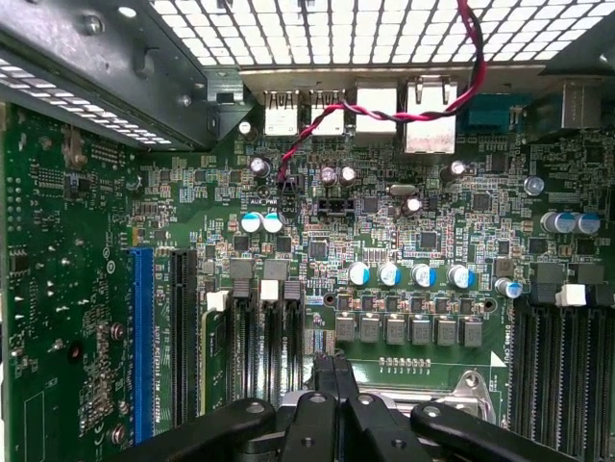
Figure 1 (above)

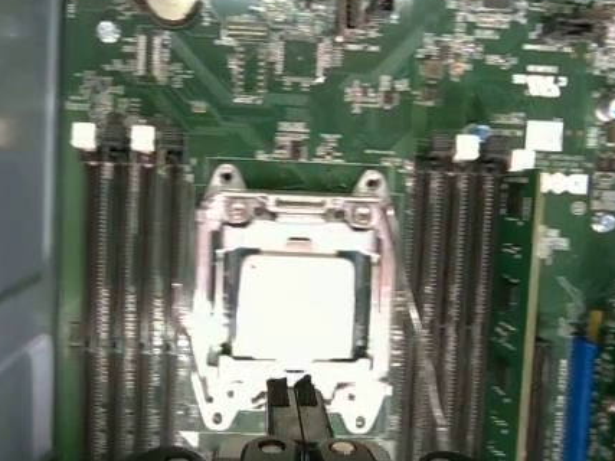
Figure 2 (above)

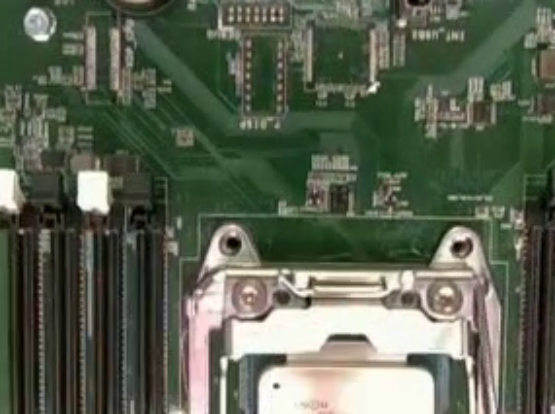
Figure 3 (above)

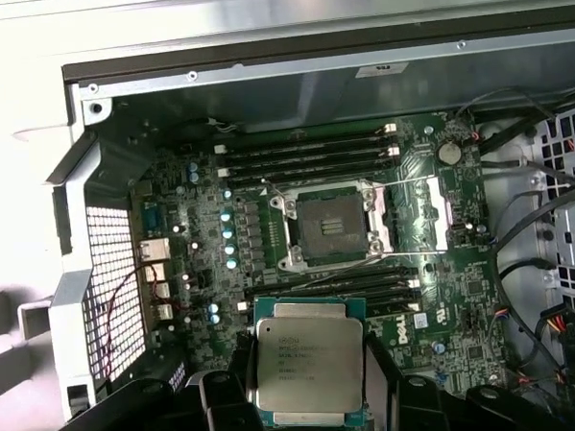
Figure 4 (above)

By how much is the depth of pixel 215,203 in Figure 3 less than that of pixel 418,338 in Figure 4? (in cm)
15 cm.
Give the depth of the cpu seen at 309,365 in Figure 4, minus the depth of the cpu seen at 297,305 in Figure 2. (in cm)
-7 cm.
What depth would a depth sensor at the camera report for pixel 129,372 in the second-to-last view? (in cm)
~19 cm.
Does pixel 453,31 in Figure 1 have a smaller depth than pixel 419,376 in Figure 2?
Yes.
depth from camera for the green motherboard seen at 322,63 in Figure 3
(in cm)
~19 cm.
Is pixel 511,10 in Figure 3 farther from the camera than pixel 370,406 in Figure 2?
No.
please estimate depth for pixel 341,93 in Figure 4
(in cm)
~26 cm.
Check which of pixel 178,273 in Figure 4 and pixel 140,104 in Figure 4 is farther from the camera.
Pixel 178,273 in Figure 4.
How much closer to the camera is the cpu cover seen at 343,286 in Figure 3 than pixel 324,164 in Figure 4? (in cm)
16 cm.
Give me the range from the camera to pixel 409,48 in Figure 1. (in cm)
~11 cm.
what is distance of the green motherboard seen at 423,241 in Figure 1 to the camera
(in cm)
~16 cm.
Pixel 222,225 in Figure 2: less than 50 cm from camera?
Yes.
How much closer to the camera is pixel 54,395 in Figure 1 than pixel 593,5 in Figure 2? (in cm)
11 cm.
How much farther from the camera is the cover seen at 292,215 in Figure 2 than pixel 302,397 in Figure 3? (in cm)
3 cm.
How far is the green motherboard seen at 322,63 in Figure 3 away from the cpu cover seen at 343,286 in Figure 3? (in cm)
~5 cm.
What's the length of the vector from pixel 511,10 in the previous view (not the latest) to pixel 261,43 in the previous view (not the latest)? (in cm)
~6 cm.
